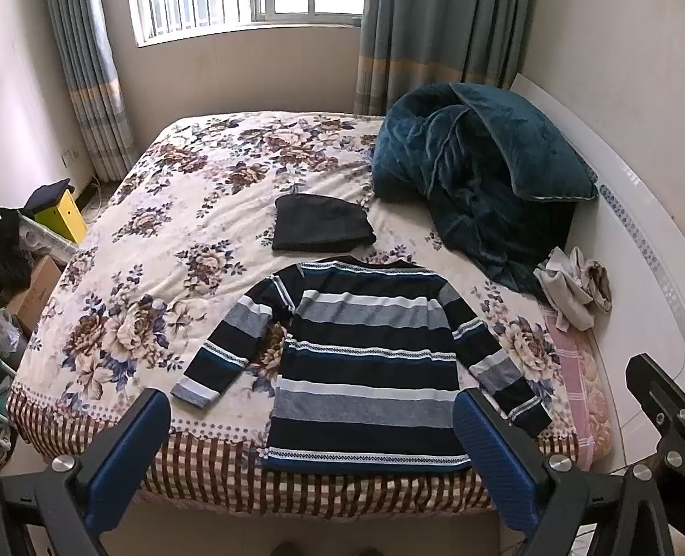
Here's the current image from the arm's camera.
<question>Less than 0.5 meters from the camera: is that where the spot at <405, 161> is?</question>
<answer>no</answer>
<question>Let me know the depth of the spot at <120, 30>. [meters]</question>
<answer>1.188 meters</answer>
